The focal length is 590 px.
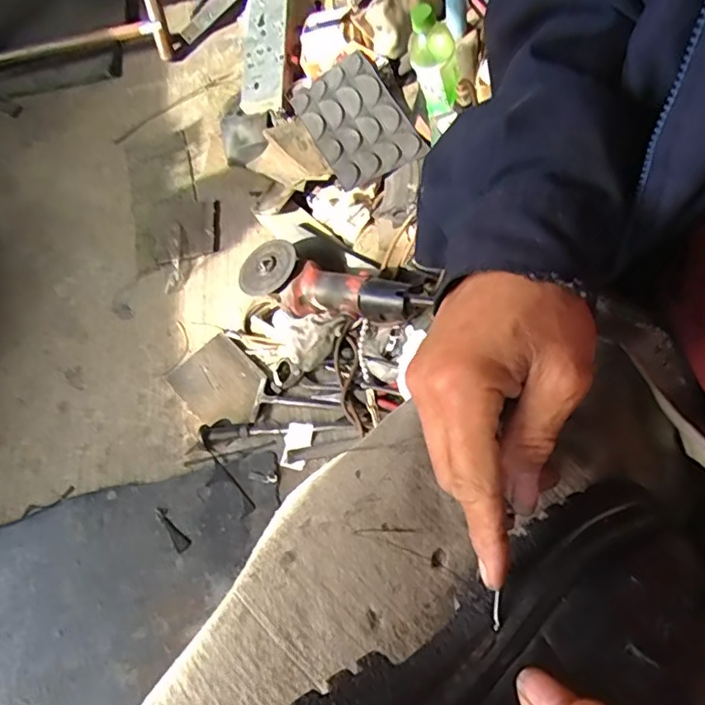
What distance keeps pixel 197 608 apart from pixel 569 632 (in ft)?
1.830

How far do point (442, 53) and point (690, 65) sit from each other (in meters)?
0.556

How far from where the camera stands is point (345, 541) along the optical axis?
30.1 cm

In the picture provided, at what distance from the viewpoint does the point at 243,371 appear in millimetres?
821

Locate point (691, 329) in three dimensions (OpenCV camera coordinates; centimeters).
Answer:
(17.7, -1.2, 31.0)

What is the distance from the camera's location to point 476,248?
0.876ft

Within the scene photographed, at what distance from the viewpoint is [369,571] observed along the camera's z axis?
0.288 metres

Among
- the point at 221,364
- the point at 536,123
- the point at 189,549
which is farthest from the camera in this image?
the point at 221,364

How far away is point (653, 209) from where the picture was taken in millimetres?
281

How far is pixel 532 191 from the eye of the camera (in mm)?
269

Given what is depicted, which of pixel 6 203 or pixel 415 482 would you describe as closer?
pixel 415 482

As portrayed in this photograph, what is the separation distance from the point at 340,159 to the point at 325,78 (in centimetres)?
12.7

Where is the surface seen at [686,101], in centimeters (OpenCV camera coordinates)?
(13.3, -10.0, 23.6)

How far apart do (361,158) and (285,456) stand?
1.376 feet

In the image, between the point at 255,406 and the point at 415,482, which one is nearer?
the point at 415,482

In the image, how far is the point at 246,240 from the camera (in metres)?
0.898

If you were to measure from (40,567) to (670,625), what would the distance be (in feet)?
2.375

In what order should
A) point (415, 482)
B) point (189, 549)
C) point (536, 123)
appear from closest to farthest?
1. point (536, 123)
2. point (415, 482)
3. point (189, 549)

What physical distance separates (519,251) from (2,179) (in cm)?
88.0

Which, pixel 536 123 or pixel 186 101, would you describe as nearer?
pixel 536 123

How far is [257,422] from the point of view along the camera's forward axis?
801 millimetres

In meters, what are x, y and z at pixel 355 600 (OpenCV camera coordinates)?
(0.001, 0.119, 0.283)

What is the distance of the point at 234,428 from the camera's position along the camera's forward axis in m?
0.780
